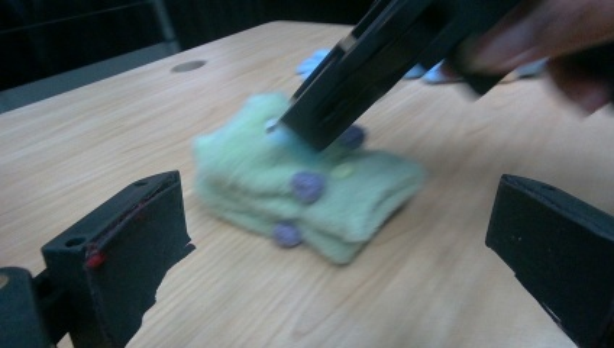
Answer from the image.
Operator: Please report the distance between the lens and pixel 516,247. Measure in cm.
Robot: Close to 7.9 cm.
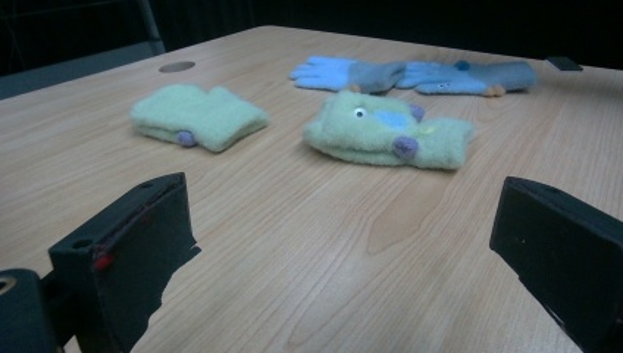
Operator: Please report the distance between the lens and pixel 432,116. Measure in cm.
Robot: Close to 27.7 cm.
